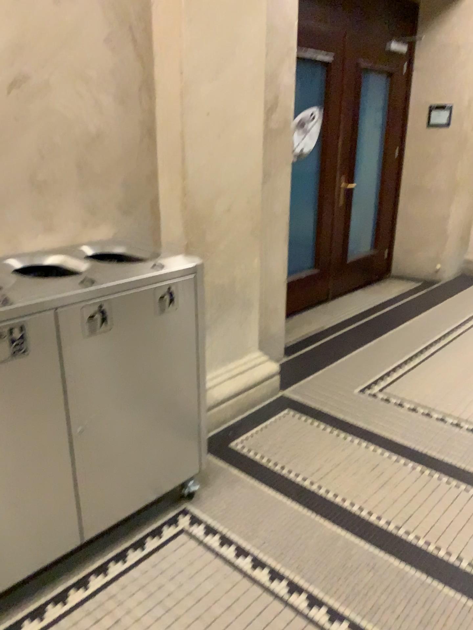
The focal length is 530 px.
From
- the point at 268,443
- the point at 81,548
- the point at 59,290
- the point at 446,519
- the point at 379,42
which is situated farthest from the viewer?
the point at 379,42

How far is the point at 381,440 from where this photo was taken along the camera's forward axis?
8.61ft

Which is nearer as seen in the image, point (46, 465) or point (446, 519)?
point (46, 465)

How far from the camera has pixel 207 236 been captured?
248 centimetres

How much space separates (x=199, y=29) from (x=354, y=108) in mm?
2696

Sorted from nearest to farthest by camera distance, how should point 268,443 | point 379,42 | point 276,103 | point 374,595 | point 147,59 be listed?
point 374,595, point 147,59, point 268,443, point 276,103, point 379,42

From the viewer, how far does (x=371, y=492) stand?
7.34ft

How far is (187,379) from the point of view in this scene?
2.00 meters

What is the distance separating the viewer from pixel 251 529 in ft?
6.64

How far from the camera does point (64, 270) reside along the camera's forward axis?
182 cm

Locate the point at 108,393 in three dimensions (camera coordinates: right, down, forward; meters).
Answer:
(-0.42, 0.26, 1.72)

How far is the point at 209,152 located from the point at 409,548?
1817mm

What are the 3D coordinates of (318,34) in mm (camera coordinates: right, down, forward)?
(595, -2067, 3900)

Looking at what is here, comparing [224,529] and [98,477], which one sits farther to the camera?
[224,529]

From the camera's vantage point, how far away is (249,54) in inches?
95.7

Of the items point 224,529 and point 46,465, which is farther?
point 224,529

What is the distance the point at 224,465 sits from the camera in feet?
7.97

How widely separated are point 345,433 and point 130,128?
5.85 feet

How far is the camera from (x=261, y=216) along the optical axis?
3051 millimetres

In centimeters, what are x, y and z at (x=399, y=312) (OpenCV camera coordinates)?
(137, -1, 445)

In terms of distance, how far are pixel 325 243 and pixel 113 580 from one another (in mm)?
3402

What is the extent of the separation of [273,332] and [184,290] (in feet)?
5.29

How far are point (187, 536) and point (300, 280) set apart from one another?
284 cm
